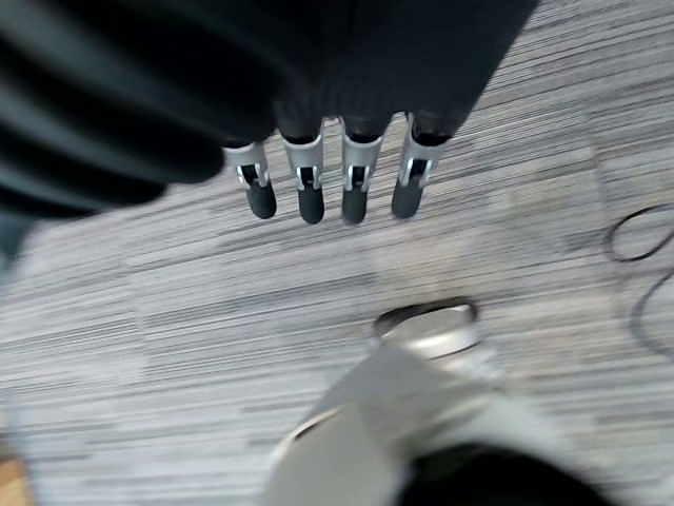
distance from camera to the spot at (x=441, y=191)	554 mm
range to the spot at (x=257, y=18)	48 mm
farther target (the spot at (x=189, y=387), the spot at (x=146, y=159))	the spot at (x=189, y=387)
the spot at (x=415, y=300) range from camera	591 mm
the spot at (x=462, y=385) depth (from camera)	199 mm
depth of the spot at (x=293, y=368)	651 mm
